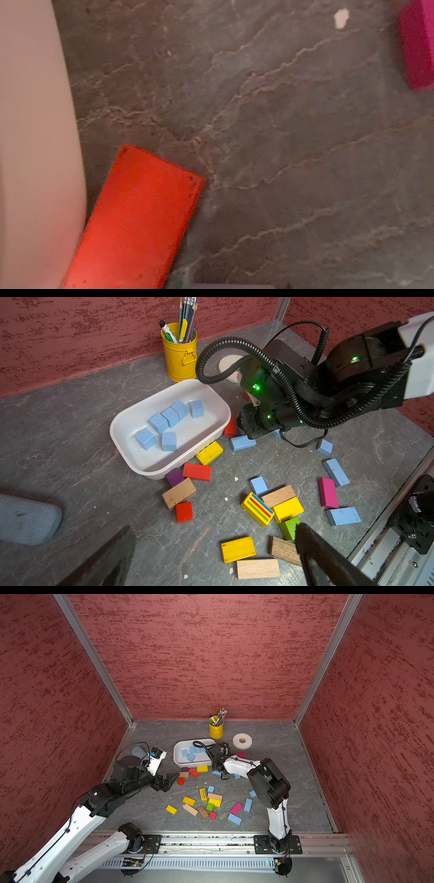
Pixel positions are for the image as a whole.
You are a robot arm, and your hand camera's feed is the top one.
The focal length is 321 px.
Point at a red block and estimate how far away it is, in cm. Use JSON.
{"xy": [125, 257], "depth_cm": 10.0}
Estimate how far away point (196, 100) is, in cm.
12.0
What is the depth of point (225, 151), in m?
0.12
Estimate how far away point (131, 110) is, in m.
0.12
